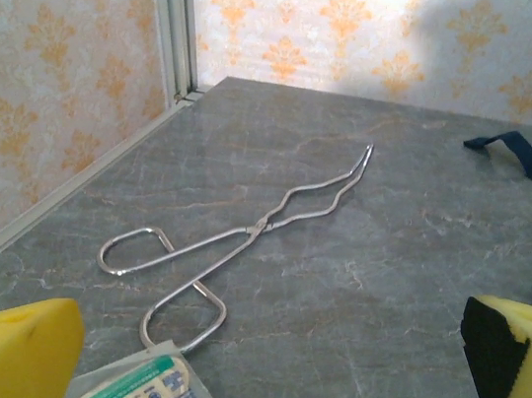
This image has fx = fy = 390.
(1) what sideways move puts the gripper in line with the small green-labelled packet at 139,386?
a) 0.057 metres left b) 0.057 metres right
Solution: a) 0.057 metres left
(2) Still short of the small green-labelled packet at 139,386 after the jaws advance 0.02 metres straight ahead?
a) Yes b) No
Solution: a) Yes
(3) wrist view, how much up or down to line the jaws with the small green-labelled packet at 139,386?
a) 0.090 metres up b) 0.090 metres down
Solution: b) 0.090 metres down
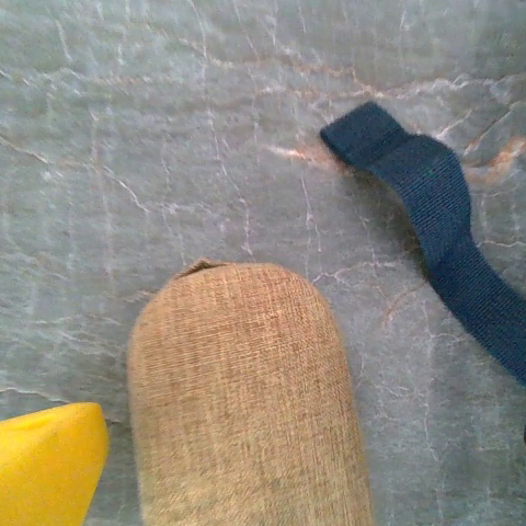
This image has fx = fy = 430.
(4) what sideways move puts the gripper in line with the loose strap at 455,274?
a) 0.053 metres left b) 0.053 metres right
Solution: b) 0.053 metres right
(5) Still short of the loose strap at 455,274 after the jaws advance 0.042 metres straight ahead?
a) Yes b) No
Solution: a) Yes
